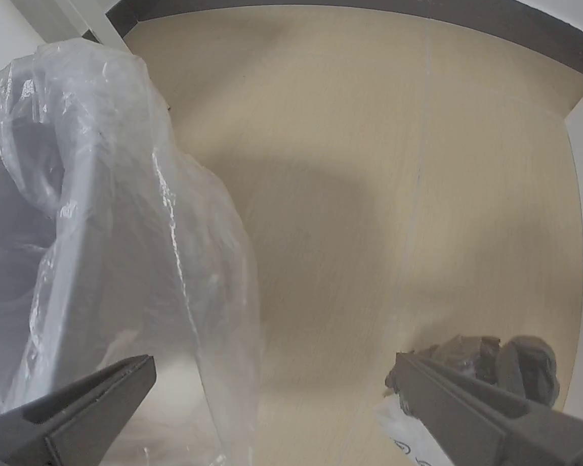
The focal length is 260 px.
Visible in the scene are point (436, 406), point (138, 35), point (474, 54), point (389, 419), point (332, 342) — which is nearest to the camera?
point (436, 406)

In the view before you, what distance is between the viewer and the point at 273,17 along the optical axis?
475 mm

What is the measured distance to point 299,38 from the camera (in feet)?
1.421

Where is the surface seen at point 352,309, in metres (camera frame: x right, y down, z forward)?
(0.066, 0.080, 0.270)

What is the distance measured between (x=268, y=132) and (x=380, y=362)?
323 millimetres

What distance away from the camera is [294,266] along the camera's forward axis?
0.295 meters

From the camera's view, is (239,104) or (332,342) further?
(239,104)

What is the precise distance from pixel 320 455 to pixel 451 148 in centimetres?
39.6

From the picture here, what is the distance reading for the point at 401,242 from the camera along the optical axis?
0.286m

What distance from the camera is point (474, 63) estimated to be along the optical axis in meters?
0.365

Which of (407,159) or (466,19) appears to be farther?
(466,19)

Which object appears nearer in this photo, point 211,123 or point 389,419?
point 389,419

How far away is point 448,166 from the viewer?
30.9cm

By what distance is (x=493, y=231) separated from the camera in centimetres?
27.4

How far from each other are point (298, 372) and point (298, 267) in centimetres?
11.3

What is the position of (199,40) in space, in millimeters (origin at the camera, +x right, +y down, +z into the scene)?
(-200, -434, 482)

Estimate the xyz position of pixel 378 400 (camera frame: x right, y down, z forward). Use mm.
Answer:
(90, 167, 231)

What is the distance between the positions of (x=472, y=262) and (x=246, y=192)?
28.8cm

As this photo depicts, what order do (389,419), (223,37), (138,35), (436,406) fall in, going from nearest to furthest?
(436,406) < (389,419) < (223,37) < (138,35)

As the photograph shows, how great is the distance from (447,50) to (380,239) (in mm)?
399

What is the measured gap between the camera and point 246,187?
337 mm

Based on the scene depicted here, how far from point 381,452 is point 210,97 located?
1.782 feet

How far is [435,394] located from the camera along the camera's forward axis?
7.0 centimetres
